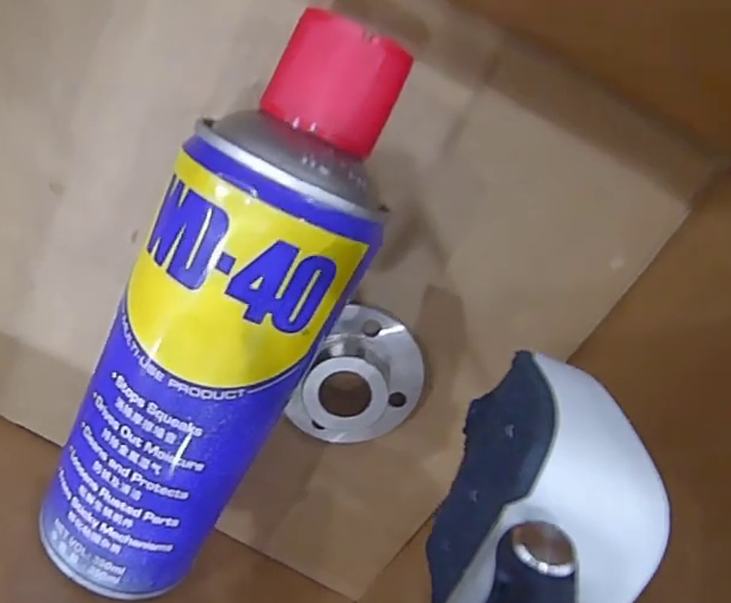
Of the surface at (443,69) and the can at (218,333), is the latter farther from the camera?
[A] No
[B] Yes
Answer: [A] No
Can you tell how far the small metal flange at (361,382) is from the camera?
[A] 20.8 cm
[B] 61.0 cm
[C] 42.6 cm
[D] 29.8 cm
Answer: [A] 20.8 cm
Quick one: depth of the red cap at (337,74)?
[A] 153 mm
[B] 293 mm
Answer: [A] 153 mm
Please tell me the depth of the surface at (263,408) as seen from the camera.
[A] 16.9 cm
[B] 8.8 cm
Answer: [A] 16.9 cm
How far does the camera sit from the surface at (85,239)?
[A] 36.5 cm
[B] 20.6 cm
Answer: [B] 20.6 cm
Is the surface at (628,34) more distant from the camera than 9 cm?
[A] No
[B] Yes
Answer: [B] Yes
